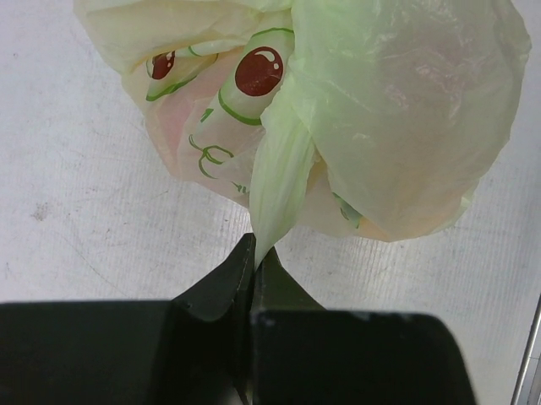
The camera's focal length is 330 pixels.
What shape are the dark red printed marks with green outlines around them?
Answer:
Roundish ovals
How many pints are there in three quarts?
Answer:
There are six pints in three quarts.
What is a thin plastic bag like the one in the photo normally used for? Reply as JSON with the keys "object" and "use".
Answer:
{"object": "plastic bag", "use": "carrying or holding items such as shopping"}
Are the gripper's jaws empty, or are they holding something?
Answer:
They are holding a pinched end of a thin, pale green plastic bag.
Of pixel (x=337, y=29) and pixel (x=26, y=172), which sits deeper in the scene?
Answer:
pixel (x=26, y=172)
